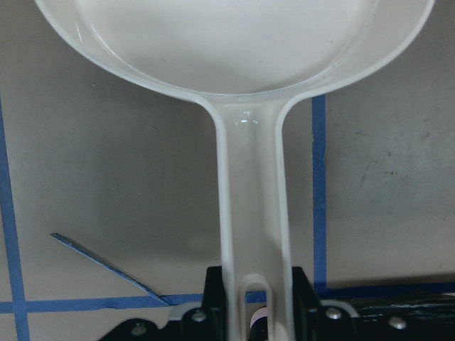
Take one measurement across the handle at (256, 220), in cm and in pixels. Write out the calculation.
Real size: about 2.8 cm
Endpoints: (220, 221), (287, 220)
Size in the image = sqrt((287 - 220)^2 + (221 - 220)^2) = 67 px
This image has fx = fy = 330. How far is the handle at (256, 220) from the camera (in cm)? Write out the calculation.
Depth = focal length * real size / size in the image = 330 * 2.8 / 67 = 13.8 cm
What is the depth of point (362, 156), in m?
0.25
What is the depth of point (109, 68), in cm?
15.8
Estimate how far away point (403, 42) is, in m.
0.16
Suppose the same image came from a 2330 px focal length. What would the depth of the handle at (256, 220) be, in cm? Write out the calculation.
Depth = focal length * real size / size in the image = 2330 * 2.8 / 67 = 97.4 cm
